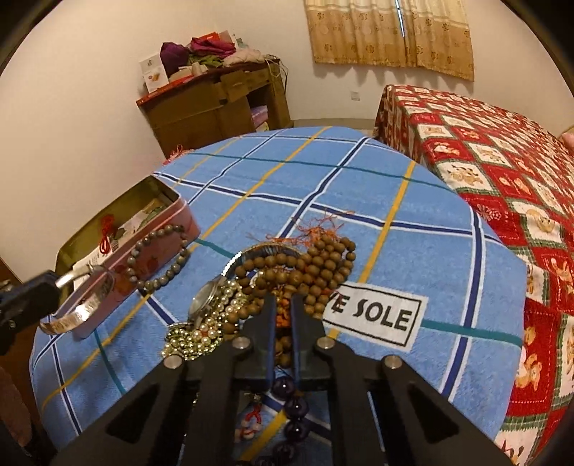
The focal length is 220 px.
Report the depth value at pixel (x=360, y=133). Use inches. 12
nearer the camera? pixel (x=245, y=215) or pixel (x=462, y=303) pixel (x=462, y=303)
Am I right that pixel (x=426, y=190) is closer to the camera than pixel (x=138, y=369), or not? Write 1 for yes and 0 for no. 0
How far into the scene is pixel (x=453, y=234), counting from the camera (inches)? 5
What is the depth value of pixel (x=208, y=171) (inches)? 13
